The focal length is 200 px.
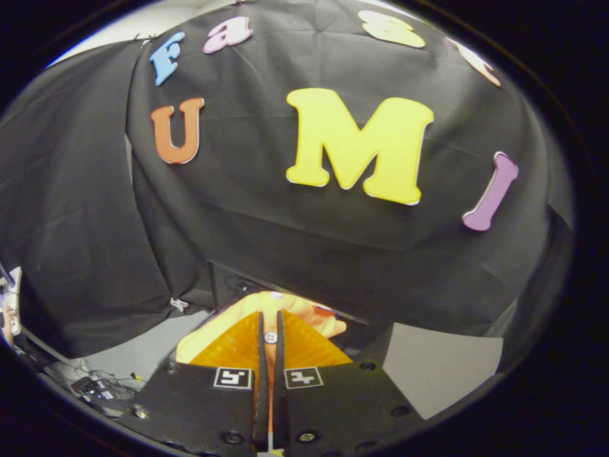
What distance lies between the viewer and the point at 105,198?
1.892 feet

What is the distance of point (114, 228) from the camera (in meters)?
0.661

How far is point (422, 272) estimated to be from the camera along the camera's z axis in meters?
0.575

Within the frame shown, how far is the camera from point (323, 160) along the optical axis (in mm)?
515

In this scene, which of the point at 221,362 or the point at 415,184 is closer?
the point at 221,362

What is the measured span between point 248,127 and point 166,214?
67.0cm

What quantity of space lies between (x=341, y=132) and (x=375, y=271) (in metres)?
0.489

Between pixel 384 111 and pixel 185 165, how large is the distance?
740mm

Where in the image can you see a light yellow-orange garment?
(268,303)

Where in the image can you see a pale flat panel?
(439, 371)

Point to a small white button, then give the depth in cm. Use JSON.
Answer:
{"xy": [271, 337], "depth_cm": 10.2}

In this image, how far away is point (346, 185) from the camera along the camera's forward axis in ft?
1.732

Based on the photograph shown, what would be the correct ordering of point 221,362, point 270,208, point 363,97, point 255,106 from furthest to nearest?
point 270,208 → point 255,106 → point 363,97 → point 221,362

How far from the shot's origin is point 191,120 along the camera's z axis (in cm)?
56.4

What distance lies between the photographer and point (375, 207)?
21.22 inches

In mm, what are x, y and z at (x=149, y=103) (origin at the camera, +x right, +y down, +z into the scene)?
(-645, -654, 520)

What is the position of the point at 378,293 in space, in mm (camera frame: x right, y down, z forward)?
(274, 263, 668)

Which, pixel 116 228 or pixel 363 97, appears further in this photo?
pixel 116 228

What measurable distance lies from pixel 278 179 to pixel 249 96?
321 mm

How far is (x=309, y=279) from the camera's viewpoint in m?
0.744
